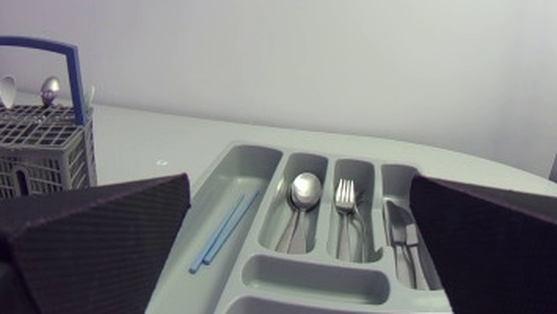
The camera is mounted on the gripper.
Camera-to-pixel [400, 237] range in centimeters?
41.2

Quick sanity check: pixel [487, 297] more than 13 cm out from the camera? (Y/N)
N

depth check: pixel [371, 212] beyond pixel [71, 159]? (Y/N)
Y

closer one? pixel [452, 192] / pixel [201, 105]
pixel [452, 192]

